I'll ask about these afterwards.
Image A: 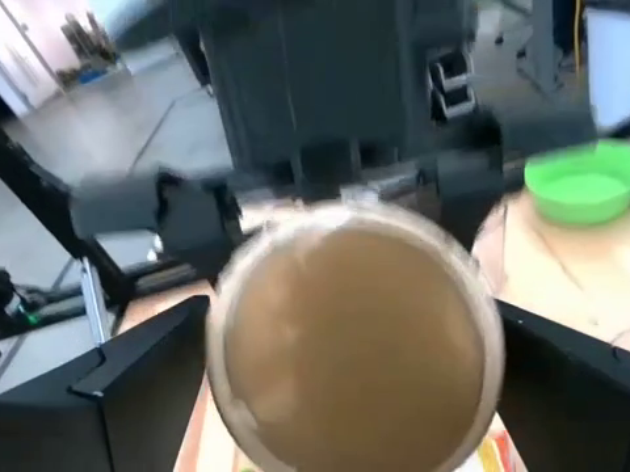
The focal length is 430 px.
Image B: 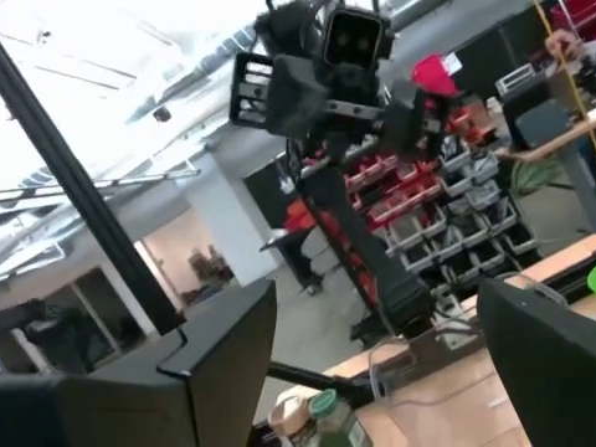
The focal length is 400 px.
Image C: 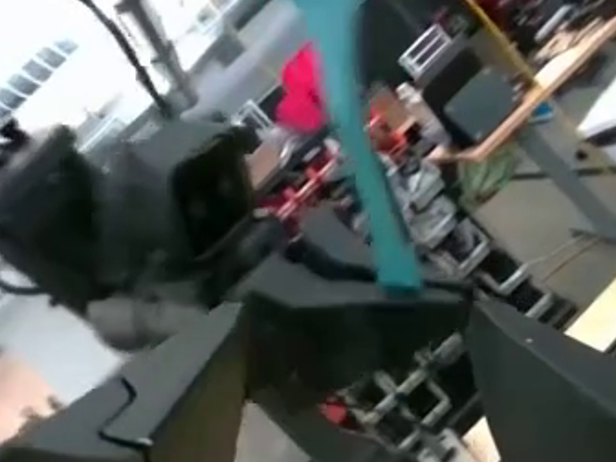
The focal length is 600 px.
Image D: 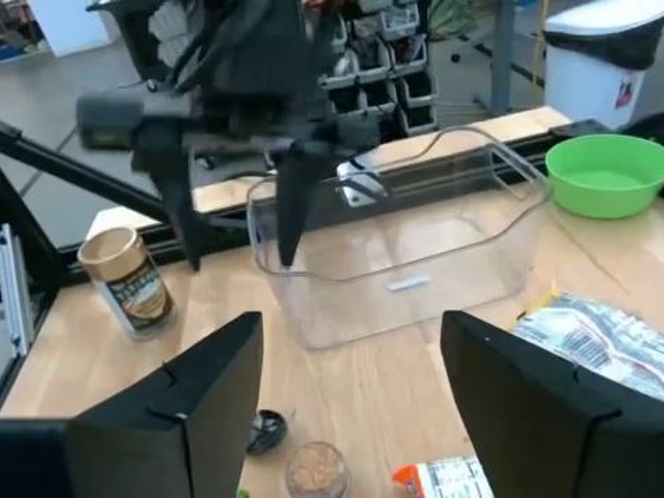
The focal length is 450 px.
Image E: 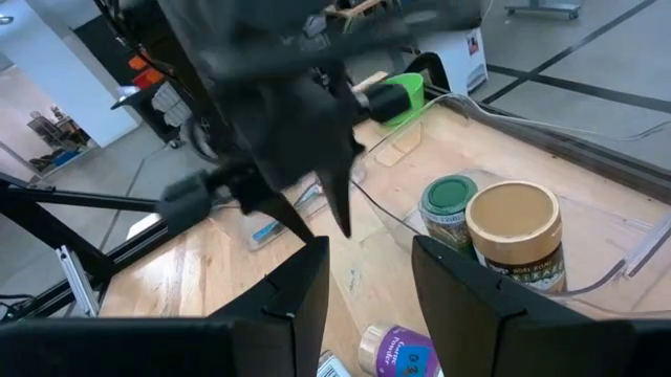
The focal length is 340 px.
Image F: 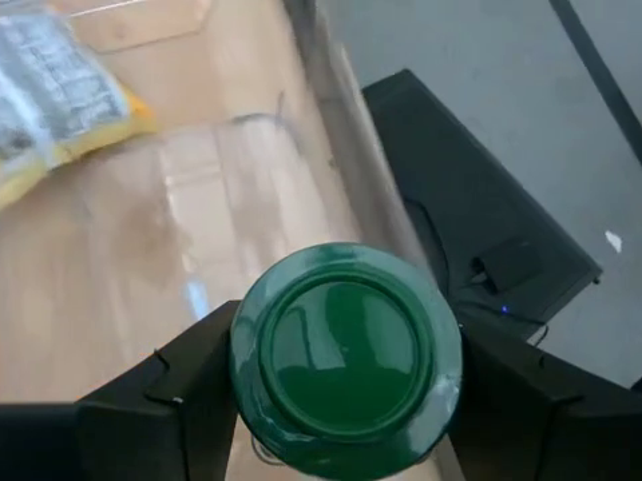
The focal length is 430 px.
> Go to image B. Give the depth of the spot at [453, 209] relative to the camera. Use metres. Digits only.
2.25
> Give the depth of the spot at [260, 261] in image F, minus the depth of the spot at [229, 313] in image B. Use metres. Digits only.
0.18
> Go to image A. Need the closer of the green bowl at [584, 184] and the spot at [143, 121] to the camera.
green bowl at [584, 184]
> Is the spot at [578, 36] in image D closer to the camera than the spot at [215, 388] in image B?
No
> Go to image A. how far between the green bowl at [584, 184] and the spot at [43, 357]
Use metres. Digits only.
2.29
